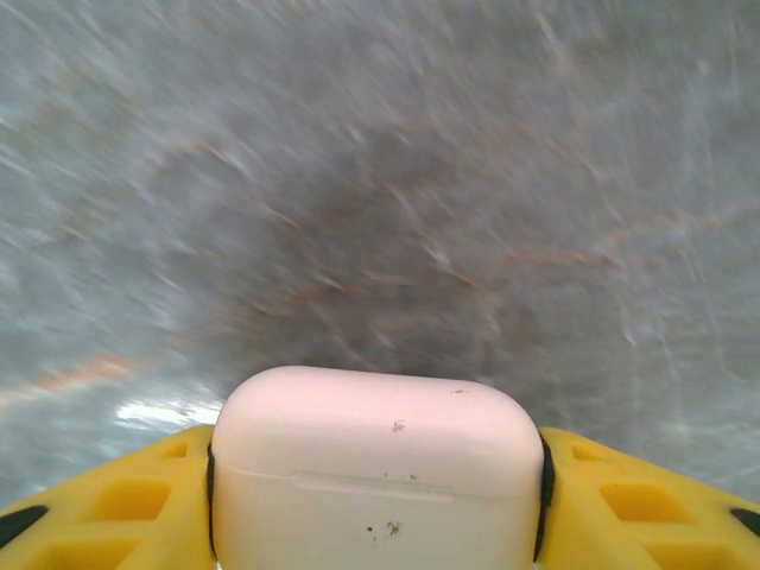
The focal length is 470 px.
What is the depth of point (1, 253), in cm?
10.1
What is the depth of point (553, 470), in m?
0.075
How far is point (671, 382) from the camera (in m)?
0.108
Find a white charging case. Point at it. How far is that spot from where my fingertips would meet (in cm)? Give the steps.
Where the fingertips would meet: pixel (386, 455), depth ≈ 9.3 cm
White charging case: pixel (347, 469), depth ≈ 7.1 cm
Forward = object depth - fingertip depth = 7.1 - 9.3 = -2.2 cm
Right of the fingertips ≈ -0.6 cm
Down from the fingertips ≈ -0.6 cm
Distance = √(forward² + right² + down²) = √((-2.2)² + (-0.6)² + (-0.6)²) = 2.4 cm
